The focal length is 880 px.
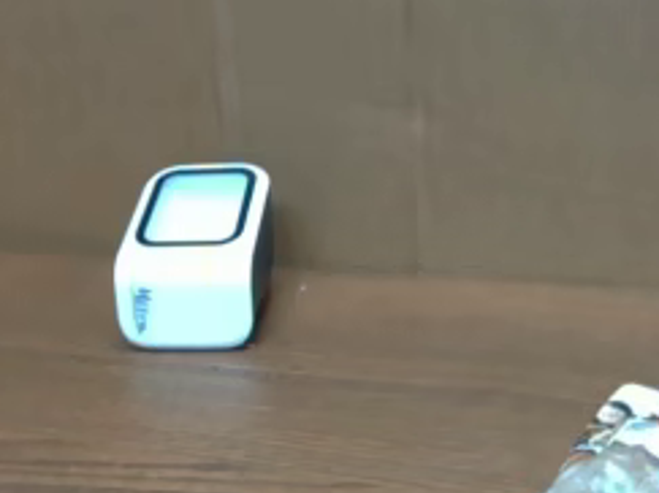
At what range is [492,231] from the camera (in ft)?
2.046

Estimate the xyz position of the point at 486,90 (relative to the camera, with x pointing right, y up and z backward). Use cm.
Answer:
(10.4, 10.2, -58.8)

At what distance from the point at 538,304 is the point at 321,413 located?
0.615ft

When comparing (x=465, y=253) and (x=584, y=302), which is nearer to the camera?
(x=584, y=302)

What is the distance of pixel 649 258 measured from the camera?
59.3 cm

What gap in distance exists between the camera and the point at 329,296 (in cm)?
62.2

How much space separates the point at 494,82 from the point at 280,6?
15.6 cm

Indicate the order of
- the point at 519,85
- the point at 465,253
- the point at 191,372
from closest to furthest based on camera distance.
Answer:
the point at 191,372 → the point at 519,85 → the point at 465,253

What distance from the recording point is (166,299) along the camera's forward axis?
1.804 feet

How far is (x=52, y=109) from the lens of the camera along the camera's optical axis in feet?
2.345

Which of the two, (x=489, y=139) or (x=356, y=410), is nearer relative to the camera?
(x=356, y=410)

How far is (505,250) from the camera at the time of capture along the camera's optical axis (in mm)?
626

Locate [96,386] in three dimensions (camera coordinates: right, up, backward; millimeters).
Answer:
(-141, -85, -527)

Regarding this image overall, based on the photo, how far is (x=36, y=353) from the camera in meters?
0.572

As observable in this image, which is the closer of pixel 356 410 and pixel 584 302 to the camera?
pixel 356 410

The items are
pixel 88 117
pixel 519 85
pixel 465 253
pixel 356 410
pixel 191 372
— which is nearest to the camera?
pixel 356 410

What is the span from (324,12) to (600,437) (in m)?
0.341

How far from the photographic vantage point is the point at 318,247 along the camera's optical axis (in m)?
0.676

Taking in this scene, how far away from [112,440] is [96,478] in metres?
0.036

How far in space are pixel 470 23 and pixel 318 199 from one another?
0.169 meters

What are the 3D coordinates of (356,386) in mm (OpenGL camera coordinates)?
(16, -81, -504)

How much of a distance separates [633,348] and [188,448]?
0.267 m

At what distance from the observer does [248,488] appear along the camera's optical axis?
0.419 m
